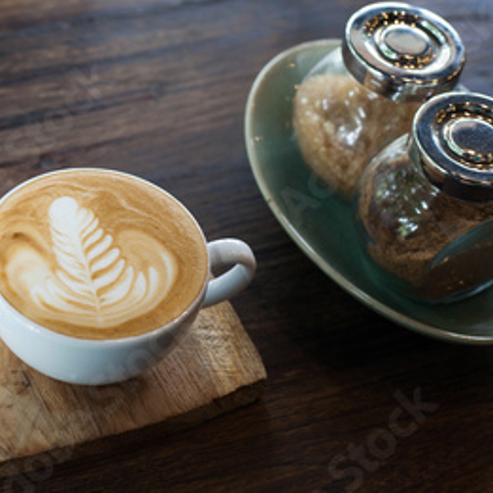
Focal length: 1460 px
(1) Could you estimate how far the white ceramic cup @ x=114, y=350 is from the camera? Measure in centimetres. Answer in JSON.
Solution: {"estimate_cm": 58.3}
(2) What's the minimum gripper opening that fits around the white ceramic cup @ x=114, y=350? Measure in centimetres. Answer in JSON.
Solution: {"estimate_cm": 10.3}
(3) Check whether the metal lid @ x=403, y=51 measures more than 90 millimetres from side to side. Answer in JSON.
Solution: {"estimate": false}
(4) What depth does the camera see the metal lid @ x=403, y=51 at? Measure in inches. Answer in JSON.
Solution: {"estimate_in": 26.2}
